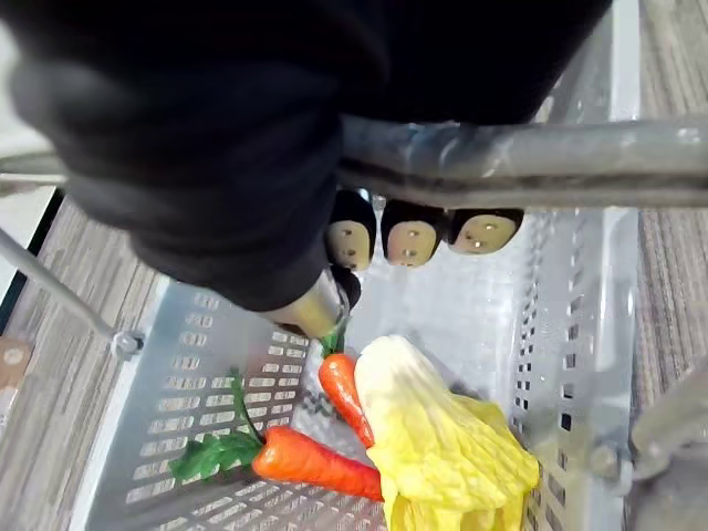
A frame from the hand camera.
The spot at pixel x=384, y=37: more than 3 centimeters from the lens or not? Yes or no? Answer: yes
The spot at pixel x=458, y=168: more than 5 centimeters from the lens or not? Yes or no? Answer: yes
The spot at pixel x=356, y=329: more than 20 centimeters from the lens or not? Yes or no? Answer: yes
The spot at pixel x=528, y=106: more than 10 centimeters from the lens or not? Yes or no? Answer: no
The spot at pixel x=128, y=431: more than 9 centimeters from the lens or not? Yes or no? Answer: yes
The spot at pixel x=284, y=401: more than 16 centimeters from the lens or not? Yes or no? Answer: yes
